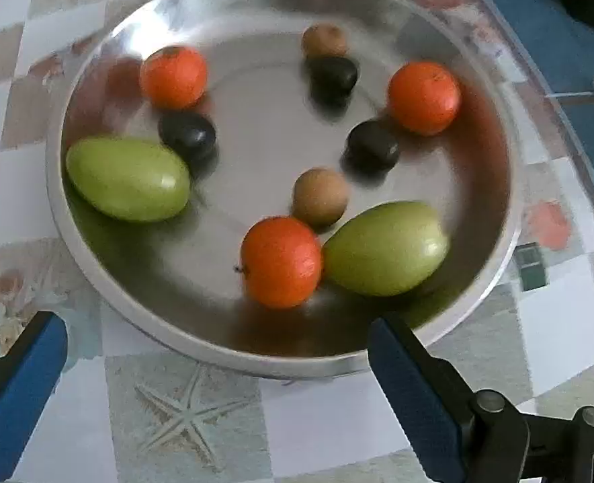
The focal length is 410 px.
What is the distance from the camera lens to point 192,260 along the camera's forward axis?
7.25 inches

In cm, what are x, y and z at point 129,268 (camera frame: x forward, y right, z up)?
(16.3, -7.0, -1.2)

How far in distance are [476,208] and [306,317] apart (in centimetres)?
10.0

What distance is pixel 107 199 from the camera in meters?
0.160

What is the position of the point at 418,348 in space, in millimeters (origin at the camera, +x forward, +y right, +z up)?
(99, 31, -27)

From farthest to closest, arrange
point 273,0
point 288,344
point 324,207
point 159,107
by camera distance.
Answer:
point 273,0
point 159,107
point 324,207
point 288,344

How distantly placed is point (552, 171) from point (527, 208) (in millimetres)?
39

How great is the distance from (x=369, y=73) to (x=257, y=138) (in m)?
0.084

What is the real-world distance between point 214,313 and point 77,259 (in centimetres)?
6.1

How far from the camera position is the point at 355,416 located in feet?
0.557

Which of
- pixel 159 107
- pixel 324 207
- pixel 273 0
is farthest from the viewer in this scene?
pixel 273 0

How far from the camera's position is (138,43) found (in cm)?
20.4

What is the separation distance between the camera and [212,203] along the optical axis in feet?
0.643

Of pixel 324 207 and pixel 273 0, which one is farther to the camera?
pixel 273 0

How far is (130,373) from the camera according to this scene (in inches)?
6.50

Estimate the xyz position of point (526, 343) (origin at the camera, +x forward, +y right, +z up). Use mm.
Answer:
(187, 121, -54)

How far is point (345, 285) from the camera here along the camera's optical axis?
0.566 feet

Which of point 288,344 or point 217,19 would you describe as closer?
point 288,344

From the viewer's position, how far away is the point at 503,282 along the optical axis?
0.196 metres

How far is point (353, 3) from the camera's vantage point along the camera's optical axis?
0.230 m

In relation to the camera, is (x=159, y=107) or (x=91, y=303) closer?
(x=91, y=303)

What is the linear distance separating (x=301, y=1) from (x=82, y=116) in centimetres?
15.5

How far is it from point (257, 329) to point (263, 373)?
2.8 centimetres
